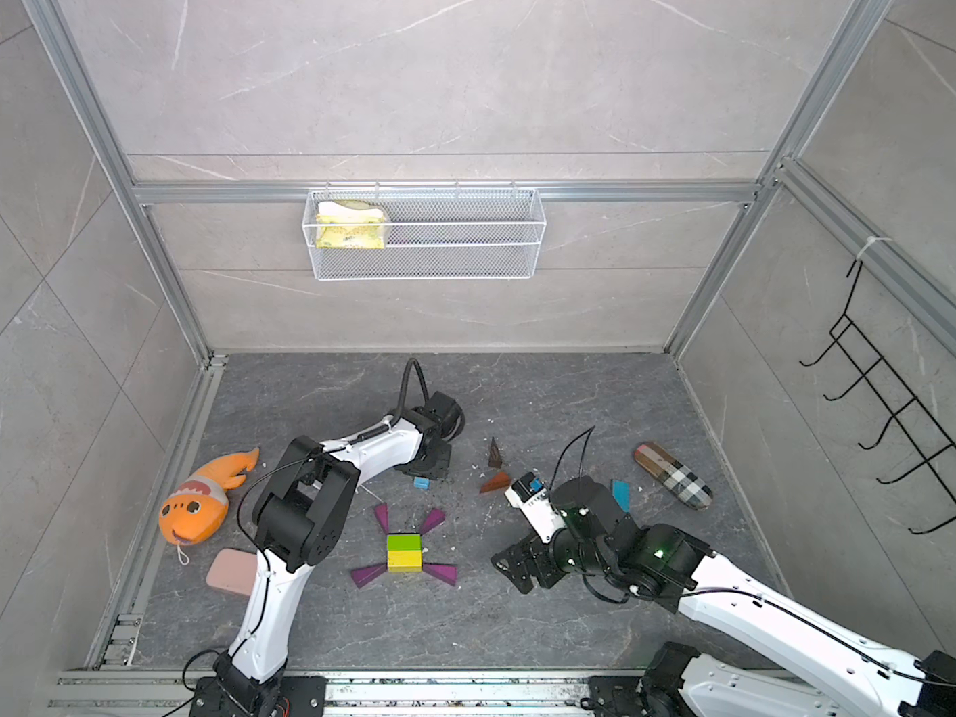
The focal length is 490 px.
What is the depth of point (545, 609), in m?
0.846
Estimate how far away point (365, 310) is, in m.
1.177
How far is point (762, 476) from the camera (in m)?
0.975
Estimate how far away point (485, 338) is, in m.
1.245
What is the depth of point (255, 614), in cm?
61.2
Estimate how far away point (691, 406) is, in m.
1.160
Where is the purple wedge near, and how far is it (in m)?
(362, 575), 0.858 m
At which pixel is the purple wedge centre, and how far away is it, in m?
(448, 573), 0.865 m
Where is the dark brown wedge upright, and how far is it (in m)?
(495, 460), 1.004 m
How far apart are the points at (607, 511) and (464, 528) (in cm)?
39.3
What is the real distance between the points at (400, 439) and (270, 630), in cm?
29.1
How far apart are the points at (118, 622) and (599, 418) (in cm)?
102.3
